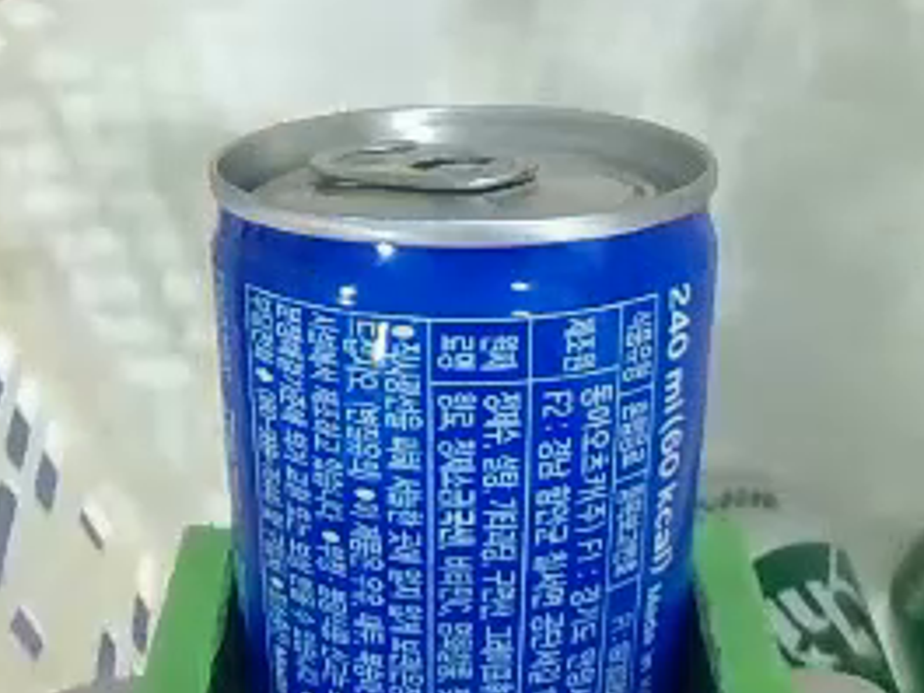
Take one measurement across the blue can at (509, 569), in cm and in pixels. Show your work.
Physical span ~ 4.5 cm
Edges: (236, 573), (691, 567)
Span in pixels = sqrt((691 - 236)**2 + (573 - 567)**2) = 455 px
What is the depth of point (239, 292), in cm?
11.5
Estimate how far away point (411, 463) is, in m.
0.108
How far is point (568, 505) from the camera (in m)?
0.109
